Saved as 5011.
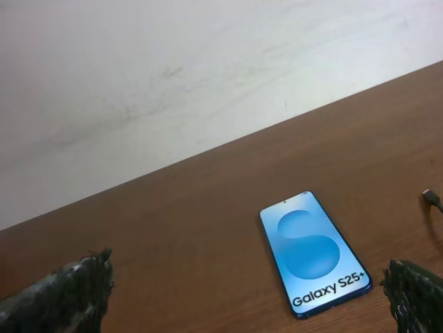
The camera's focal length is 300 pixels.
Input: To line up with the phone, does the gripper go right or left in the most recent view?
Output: right
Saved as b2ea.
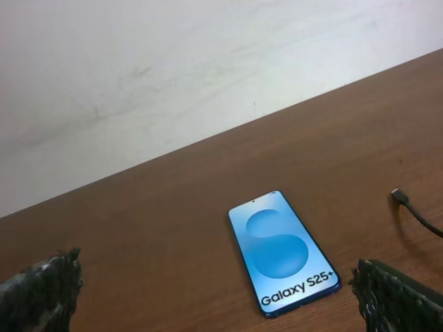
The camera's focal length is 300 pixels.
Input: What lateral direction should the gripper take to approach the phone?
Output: right
